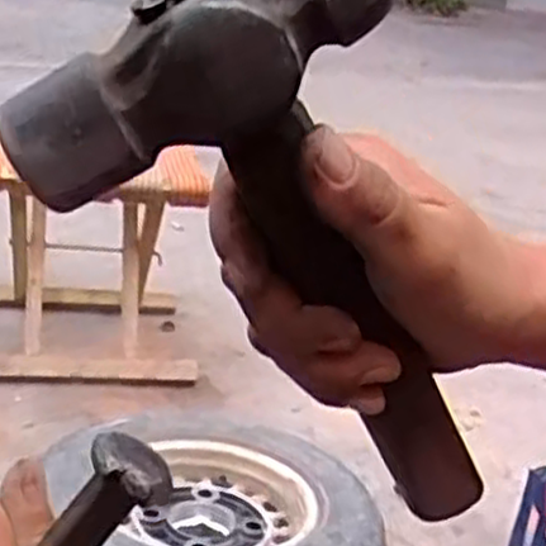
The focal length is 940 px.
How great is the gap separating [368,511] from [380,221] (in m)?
0.645

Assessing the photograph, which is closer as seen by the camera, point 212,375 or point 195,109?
point 195,109

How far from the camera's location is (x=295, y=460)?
0.963m

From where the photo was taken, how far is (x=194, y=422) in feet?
3.351

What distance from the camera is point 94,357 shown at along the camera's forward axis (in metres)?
1.214

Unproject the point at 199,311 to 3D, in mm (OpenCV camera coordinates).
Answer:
(-109, 56, 1394)

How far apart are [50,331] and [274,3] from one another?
3.870 feet

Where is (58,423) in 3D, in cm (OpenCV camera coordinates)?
(-25.7, 18.1, 112.5)

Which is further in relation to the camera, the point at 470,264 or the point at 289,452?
the point at 289,452

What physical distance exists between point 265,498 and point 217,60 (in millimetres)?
763

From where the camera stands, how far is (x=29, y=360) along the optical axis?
1.189m

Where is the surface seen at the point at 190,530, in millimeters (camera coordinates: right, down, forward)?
(-80, 249, 906)

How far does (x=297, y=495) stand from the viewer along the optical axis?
92.4cm

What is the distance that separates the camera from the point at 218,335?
135.0cm

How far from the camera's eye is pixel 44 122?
0.799 ft

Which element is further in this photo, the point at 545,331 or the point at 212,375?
the point at 212,375

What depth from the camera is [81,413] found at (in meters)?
1.141

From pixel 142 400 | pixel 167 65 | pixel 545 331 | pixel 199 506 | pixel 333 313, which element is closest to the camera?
pixel 167 65

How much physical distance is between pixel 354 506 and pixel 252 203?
2.116 ft

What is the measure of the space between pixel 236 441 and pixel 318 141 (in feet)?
2.516

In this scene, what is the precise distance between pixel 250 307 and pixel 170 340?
1.115m

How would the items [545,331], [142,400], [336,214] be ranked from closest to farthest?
[336,214] → [545,331] → [142,400]

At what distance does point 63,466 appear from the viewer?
861 mm
